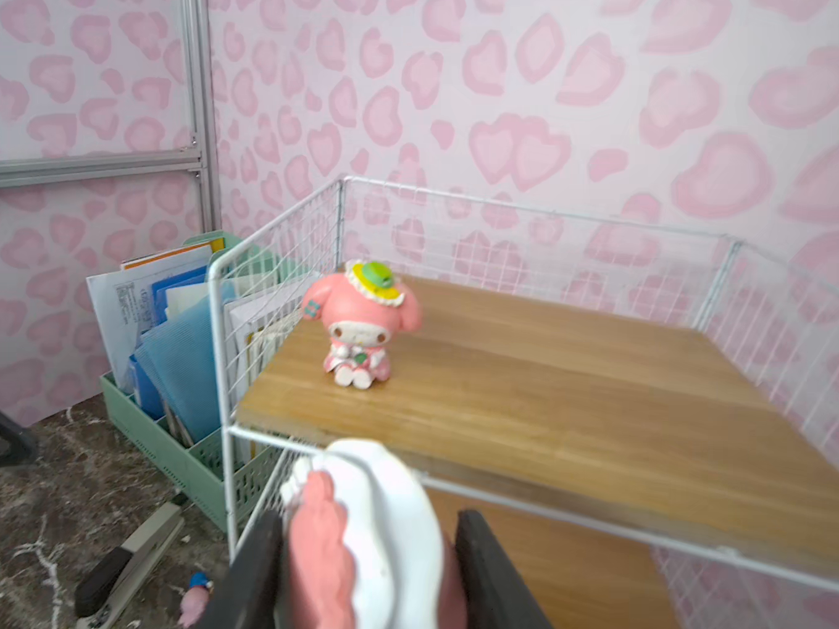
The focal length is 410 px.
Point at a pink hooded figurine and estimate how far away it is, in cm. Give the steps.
Position in the image: (366, 306)
Endpoints: (330, 342), (413, 295)
Size in the image = √((413 − 330)² + (342 − 295)²) = 95 px
Physical size ≈ 4.6 cm
Distance from the camera = focal length × physical size / size in the image = 410 × 4.6 / 95 = 19.9 cm
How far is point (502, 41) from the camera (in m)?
0.465
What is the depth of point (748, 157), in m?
0.366
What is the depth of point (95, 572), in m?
0.468
